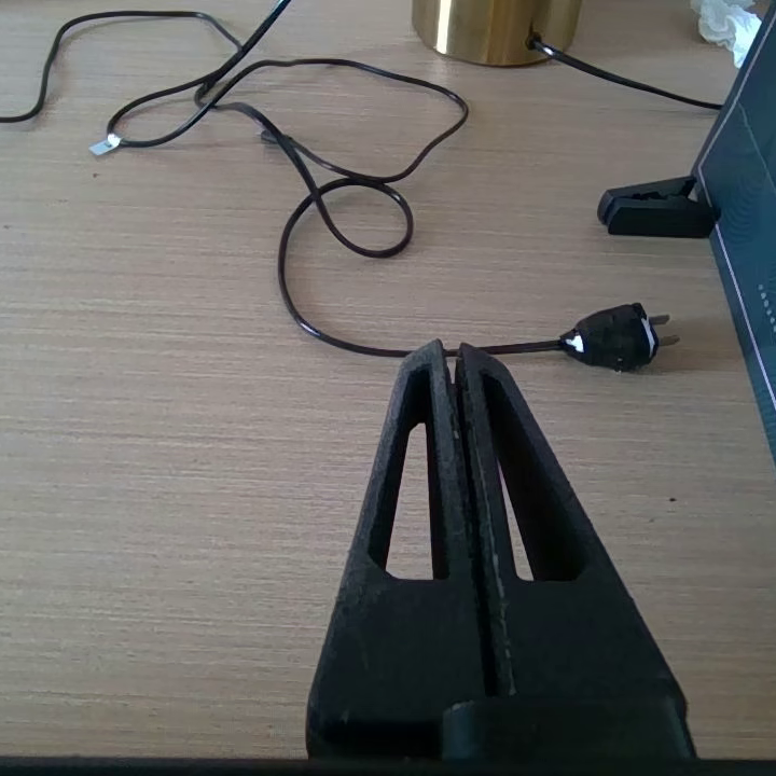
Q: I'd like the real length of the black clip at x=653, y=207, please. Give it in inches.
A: about 2.8 inches
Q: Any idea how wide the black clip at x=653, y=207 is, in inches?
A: about 1.3 inches
